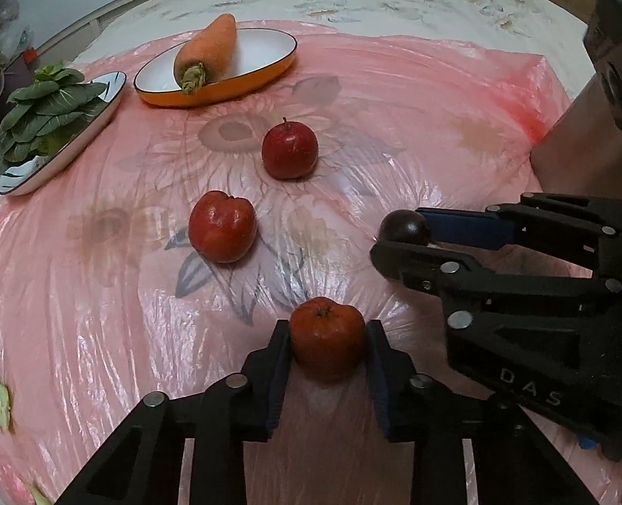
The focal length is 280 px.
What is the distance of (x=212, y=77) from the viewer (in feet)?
0.585

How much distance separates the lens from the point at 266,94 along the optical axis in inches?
7.93

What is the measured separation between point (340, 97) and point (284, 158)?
9.6 centimetres

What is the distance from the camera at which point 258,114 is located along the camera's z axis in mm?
185

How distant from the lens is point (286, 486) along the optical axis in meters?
0.082

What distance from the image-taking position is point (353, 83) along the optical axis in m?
0.208

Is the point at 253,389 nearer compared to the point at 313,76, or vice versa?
the point at 253,389

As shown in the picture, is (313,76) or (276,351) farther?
(313,76)

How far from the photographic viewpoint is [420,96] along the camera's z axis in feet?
0.662

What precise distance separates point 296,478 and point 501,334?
0.305 feet

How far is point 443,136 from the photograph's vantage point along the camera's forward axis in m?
0.178

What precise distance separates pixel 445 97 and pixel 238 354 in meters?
0.259

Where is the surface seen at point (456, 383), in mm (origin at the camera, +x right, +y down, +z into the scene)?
(65, 59, 103)

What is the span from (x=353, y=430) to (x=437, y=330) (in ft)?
0.193

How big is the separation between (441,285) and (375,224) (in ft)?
0.200

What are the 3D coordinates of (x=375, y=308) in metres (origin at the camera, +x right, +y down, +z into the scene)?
(0.029, 0.025, 0.121)

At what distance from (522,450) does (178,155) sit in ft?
0.708

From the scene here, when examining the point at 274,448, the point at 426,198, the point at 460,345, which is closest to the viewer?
the point at 460,345

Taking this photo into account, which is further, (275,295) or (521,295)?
(275,295)

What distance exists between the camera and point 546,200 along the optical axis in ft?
0.332

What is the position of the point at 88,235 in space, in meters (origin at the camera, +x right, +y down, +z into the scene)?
(-0.132, -0.010, 0.126)

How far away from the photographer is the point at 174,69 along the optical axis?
0.557 feet

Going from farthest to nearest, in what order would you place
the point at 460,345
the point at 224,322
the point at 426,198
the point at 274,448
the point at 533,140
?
1. the point at 533,140
2. the point at 426,198
3. the point at 224,322
4. the point at 274,448
5. the point at 460,345
